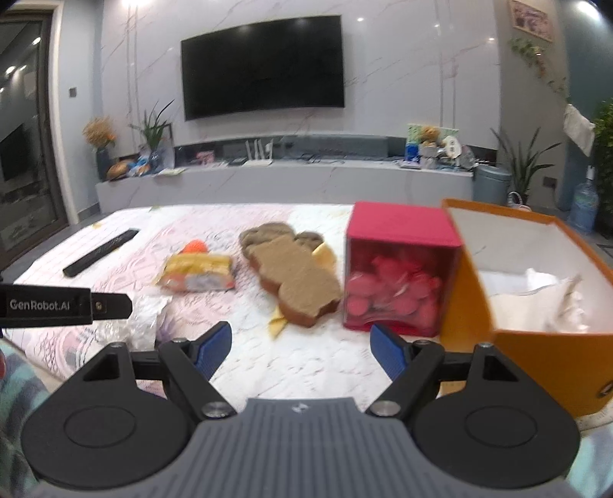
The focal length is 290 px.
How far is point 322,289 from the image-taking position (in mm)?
326

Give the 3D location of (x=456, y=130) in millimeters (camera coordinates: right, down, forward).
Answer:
(1054, -885, 1637)

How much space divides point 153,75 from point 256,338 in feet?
8.018

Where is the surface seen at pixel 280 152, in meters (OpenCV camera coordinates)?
(-0.168, -0.756, 1.944)

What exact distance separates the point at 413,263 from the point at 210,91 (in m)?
2.009

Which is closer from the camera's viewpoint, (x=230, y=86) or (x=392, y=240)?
(x=392, y=240)

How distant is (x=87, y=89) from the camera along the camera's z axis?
1.764 metres

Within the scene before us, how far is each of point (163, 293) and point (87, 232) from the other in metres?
0.489

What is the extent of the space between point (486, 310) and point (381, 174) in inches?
64.91

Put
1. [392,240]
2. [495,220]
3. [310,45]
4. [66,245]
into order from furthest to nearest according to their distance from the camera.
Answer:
[310,45] → [66,245] → [495,220] → [392,240]

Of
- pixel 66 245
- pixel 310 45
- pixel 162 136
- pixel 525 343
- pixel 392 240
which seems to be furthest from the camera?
pixel 162 136

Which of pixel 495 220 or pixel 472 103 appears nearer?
pixel 495 220

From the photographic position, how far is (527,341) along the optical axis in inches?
5.42

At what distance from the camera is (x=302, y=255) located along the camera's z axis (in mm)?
355

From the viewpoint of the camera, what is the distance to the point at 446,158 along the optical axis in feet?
5.450

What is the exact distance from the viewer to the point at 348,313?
0.313m

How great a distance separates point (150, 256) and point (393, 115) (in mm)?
1778

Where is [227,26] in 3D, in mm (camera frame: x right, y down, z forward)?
(-551, -1681, 1516)

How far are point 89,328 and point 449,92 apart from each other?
2152mm

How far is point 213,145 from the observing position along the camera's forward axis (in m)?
2.009

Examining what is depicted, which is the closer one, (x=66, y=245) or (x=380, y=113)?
(x=66, y=245)

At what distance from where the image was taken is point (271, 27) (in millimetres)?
1427

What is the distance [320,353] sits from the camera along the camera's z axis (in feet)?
0.936
